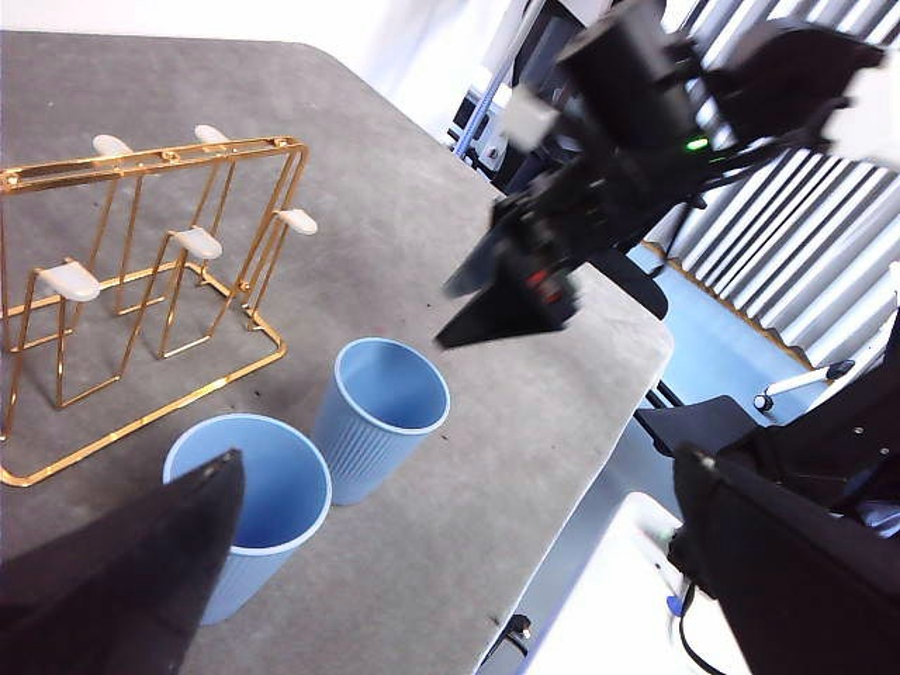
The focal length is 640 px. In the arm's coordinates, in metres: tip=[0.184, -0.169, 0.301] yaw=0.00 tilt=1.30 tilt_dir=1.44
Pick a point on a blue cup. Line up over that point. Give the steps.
Blue cup: pixel (386, 401)
Going straight down, the gripper lands: below the picture
Offset right in the picture ~ 0.046 m
Offset up in the picture ~ 0.259 m
Picture right, in the arm's axes = (cos(yaw), sin(yaw)) = (cos(0.00), sin(0.00)) = (1.000, 0.000)
Picture up, in the arm's axes = (-sin(yaw), cos(yaw)) = (0.000, 1.000)
Move = offset right * picture right + offset up * picture up = 0.046 * (1.000, 0.000) + 0.259 * (0.000, 1.000) = (0.046, 0.259) m
New position = tip + move = (0.184, -0.169) + (0.046, 0.259) = (0.230, 0.090) m
Length of the move = sqrt(0.046**2 + 0.259**2) = 0.263 m
Lined up to begin with (within 0.02 m)? 0.263 >= 0.02, so no
